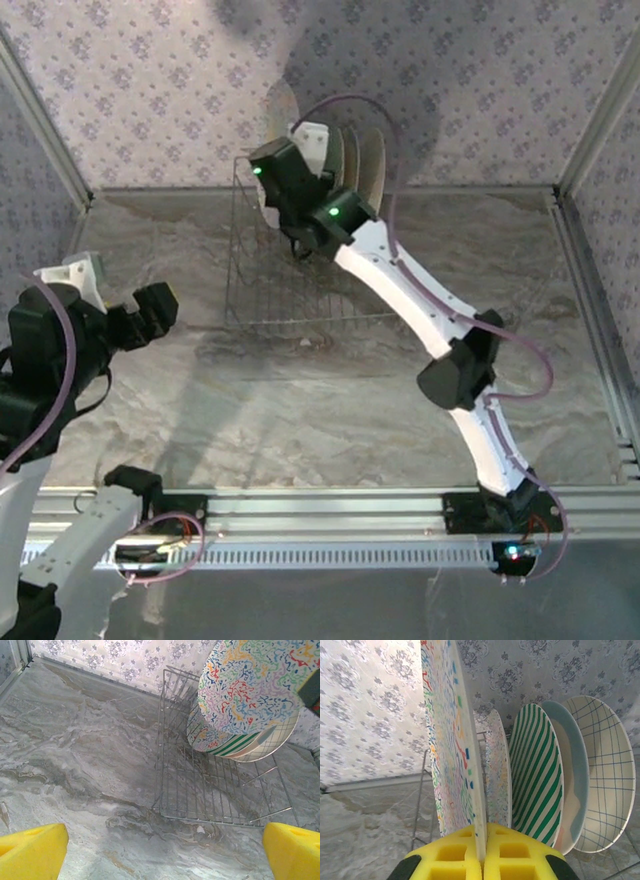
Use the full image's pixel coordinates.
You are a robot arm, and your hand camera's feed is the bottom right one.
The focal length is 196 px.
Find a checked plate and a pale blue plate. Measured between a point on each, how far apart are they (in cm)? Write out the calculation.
Checked plate: at (607, 775), depth: about 25.9 cm
Pale blue plate: at (572, 785), depth: about 24.4 cm
Gap in the image plane: about 5.6 cm
Depth gap = 25.9 - 24.4 = 1.5 cm
Straight-line distance = sqrt(gap in the image plane^2 + depth gap^2) = sqrt(5.6^2 + 1.5^2) = 5.8 cm
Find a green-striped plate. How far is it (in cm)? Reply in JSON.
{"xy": [537, 780], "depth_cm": 28.7}
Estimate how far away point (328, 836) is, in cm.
47.9
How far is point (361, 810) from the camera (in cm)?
51.1
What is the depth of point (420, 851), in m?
0.066
